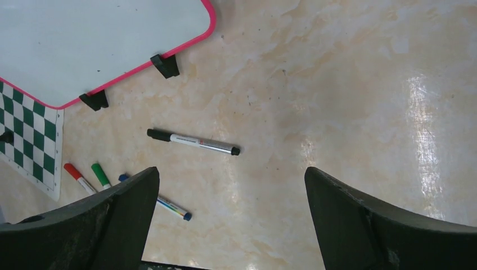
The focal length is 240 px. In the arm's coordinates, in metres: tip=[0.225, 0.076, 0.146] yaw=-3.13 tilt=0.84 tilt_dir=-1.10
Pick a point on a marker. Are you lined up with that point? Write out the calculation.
Marker: at (161, 135)
Where the gripper would land if it went straight down: (288, 140)
Error right in the image ≈ -0.173 m
Error up in the image ≈ -0.004 m
Image right, in the arm's axes = (cos(yaw), sin(yaw)) = (cos(-3.13), sin(-3.13)) = (-1.000, -0.012)
Image up, in the arm's axes = (-sin(yaw), cos(yaw)) = (0.012, -1.000)
Move = error right × image right + error up × image up = -0.173 × (-1.000, -0.012) + (-0.004) × (0.012, -1.000) = (0.173, 0.006) m
Target = tip + move = (0.225, 0.076) + (0.173, 0.006) = (0.398, 0.082) m
Distance to move = √(0.173² + 0.006²) = 0.173 m
Lined up (within 0.02 m)? 0.173 ≥ 0.02, so no
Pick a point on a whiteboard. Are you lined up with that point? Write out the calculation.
Whiteboard: at (76, 44)
Where the gripper would land if it went straight down: (288, 140)
Error right in the image ≈ -0.240 m
Error up in the image ≈ 0.109 m
Image right, in the arm's axes = (cos(yaw), sin(yaw)) = (cos(-3.13), sin(-3.13)) = (-1.000, -0.012)
Image up, in the arm's axes = (-sin(yaw), cos(yaw)) = (0.012, -1.000)
Move = error right × image right + error up × image up = -0.240 × (-1.000, -0.012) + 0.109 × (0.012, -1.000) = (0.241, -0.106) m
Target = tip + move = (0.225, 0.076) + (0.241, -0.106) = (0.466, -0.030) m
Distance to move = √(0.241² + (-0.106)²) = 0.263 m
Lined up (within 0.02 m)? 0.263 ≥ 0.02, so no
